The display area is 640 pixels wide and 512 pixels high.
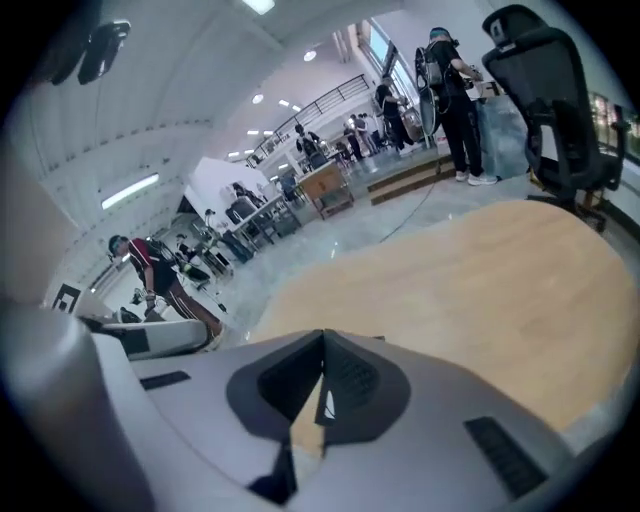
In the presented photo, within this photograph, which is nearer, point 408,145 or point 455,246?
point 455,246

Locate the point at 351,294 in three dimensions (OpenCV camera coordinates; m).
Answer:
(0.074, 0.095, 0.378)

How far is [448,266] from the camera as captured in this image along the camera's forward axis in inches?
10.66

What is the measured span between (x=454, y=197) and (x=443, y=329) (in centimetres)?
159.7

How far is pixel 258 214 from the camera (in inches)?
114.48

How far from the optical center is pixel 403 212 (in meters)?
1.442

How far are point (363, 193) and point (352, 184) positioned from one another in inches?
9.73

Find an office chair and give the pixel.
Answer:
[540, 90]

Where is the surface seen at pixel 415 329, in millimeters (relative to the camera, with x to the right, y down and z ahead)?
(164, 127, 227)

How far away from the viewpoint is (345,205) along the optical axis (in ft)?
8.117

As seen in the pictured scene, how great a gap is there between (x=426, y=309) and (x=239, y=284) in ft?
9.423

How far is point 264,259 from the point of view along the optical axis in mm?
2770

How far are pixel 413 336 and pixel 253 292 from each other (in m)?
2.047

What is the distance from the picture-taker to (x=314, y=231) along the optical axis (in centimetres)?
241.9

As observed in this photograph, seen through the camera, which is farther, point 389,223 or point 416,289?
point 389,223

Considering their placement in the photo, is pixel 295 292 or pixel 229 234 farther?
pixel 229 234

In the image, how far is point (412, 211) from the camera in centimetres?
137.4

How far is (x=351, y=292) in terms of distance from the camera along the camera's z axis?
385 mm
